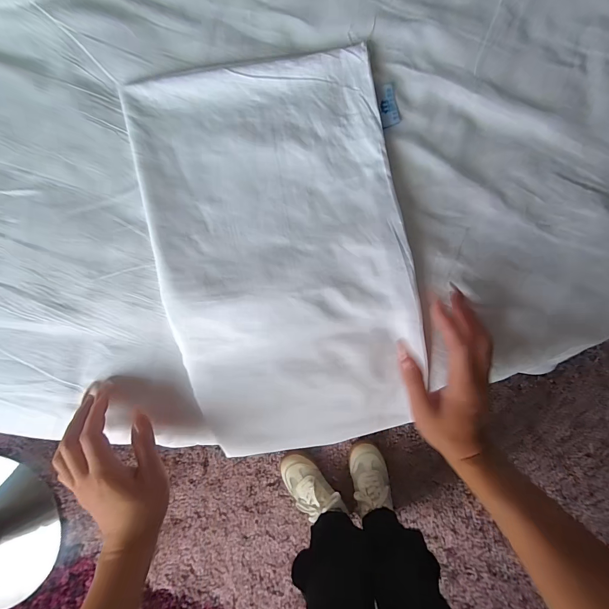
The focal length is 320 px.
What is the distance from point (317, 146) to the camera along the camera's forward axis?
0.303m

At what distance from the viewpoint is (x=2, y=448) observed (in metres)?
0.776

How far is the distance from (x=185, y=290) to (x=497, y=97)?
0.348m

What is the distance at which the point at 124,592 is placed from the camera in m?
0.255

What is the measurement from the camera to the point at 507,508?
0.255 meters

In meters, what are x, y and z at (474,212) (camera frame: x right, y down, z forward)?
(0.169, -0.091, 0.315)

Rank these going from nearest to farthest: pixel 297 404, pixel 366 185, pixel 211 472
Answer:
pixel 366 185, pixel 297 404, pixel 211 472

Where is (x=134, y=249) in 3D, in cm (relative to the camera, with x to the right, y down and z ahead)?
(-16.5, -5.3, 30.8)

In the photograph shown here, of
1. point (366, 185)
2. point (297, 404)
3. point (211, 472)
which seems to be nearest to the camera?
point (366, 185)

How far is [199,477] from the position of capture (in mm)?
796

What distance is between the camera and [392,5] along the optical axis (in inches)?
11.71

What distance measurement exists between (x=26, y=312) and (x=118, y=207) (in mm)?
137

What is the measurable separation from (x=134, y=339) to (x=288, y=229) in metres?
0.189

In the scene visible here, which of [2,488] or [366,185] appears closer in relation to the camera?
[366,185]

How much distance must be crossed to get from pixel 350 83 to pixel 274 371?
0.940 ft

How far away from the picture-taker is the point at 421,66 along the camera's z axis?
11.86 inches

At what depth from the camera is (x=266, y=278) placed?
29.8cm

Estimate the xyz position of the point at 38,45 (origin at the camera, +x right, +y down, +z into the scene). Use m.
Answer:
(-0.243, -0.237, 0.290)

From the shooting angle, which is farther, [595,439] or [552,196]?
[595,439]

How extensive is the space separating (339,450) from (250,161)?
0.742 meters

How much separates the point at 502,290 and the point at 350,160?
0.657 feet

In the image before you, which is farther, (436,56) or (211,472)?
(211,472)

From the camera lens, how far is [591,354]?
0.820 meters
